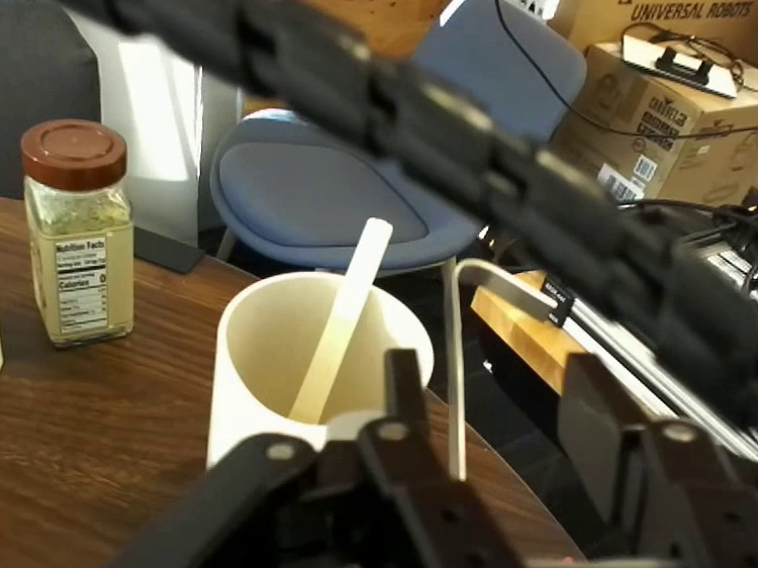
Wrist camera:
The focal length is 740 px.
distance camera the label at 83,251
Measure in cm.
It's 34.8 centimeters away.
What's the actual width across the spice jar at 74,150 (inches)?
About 1.7 inches, judging by the image.
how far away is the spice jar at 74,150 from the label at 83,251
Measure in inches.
My estimate is 1.9 inches.
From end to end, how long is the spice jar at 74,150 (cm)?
Probably 11.1 centimeters.
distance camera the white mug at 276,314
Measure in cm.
I'd estimate 29.8 centimeters.
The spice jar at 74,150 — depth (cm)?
The depth is 33.0 centimeters.
